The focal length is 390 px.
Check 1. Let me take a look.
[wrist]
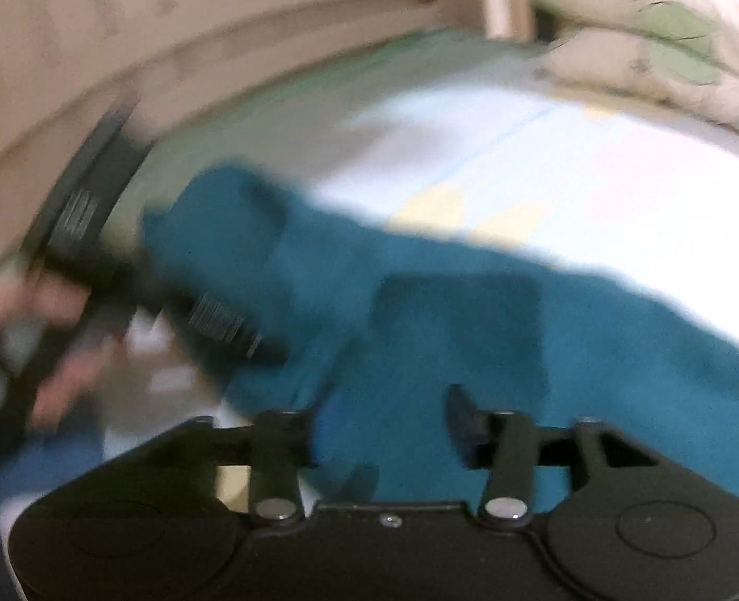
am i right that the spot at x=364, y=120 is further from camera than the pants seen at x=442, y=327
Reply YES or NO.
YES
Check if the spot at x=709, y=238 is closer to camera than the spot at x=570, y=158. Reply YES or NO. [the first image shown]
YES
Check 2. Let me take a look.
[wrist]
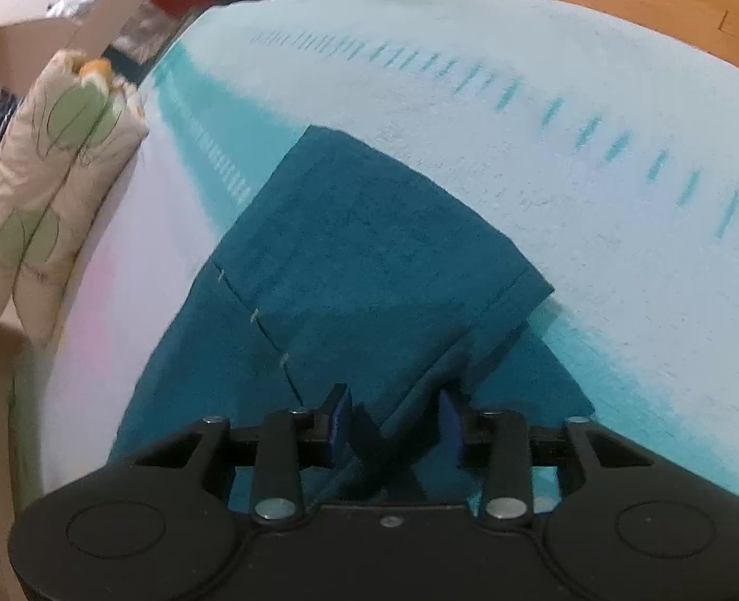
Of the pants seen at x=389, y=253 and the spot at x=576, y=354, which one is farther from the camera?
the pants seen at x=389, y=253
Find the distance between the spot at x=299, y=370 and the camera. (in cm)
17.8 cm
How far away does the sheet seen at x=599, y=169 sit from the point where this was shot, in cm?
15.0 cm
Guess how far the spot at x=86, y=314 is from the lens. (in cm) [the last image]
50.9 cm
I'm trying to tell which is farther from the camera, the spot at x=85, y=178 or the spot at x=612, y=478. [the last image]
the spot at x=85, y=178
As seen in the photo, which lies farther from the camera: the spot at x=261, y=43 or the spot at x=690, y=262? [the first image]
the spot at x=261, y=43
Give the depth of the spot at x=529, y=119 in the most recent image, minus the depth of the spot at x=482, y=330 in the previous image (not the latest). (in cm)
-6.8 cm
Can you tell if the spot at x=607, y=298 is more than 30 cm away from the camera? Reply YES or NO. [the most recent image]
NO
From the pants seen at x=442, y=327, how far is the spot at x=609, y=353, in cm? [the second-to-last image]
11.0 cm
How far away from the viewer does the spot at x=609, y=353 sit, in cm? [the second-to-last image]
21.1 cm
